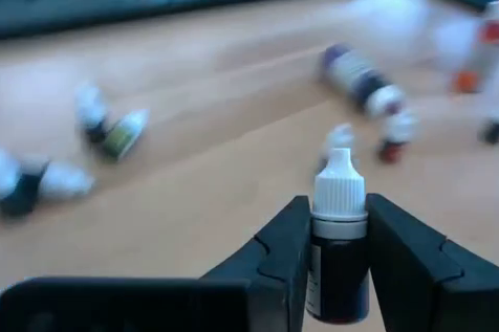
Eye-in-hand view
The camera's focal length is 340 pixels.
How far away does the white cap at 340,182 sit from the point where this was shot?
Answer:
About 4 inches
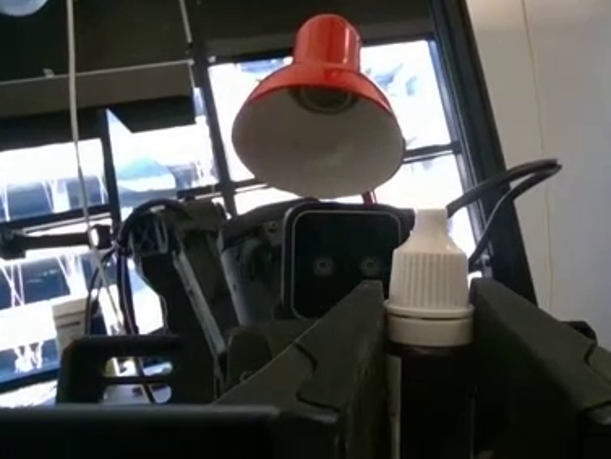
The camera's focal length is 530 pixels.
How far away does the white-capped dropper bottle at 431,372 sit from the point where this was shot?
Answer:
About 3 inches
